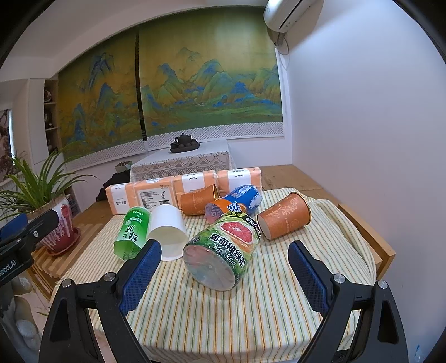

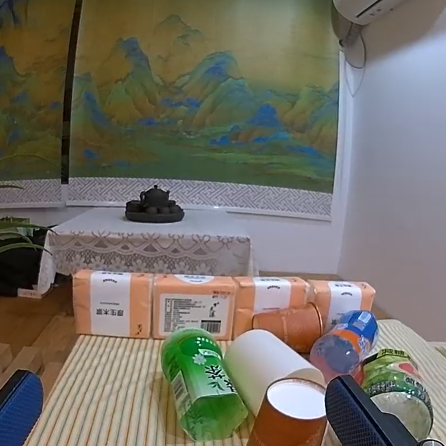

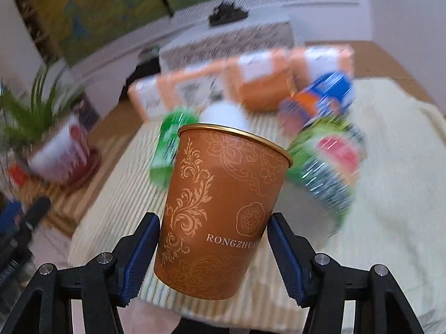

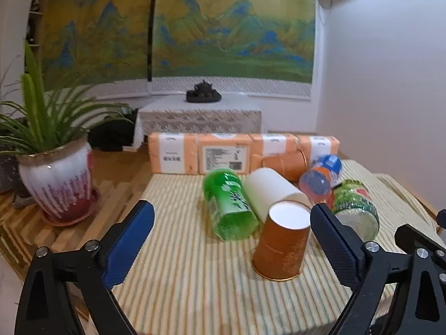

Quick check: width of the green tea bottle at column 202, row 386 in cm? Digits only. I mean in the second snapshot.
5.3
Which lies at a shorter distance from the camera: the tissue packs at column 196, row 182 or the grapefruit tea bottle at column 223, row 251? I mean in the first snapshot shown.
grapefruit tea bottle
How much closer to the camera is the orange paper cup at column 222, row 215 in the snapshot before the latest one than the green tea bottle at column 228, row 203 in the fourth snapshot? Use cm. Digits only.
17.0
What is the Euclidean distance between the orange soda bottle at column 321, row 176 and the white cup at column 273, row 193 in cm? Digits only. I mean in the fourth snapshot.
12.6
